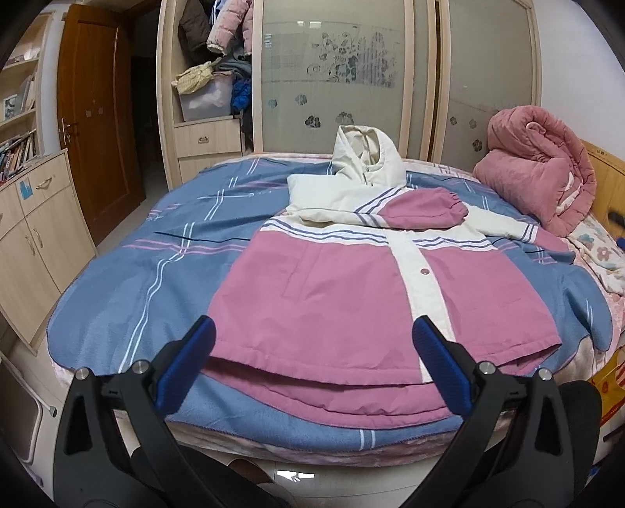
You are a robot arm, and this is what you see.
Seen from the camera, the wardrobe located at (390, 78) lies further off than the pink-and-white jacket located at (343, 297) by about 65.2 centimeters.
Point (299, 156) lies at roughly 105.5 centimeters from the camera.
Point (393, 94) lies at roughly 101.0 centimeters from the camera.
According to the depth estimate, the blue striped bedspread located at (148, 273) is 34.4 centimeters from the camera.
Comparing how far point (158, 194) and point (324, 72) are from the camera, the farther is point (158, 194).
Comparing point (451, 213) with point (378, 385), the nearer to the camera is point (378, 385).
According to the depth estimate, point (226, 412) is 20.3 centimeters from the camera.
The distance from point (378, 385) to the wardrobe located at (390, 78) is 130.0 centimeters.
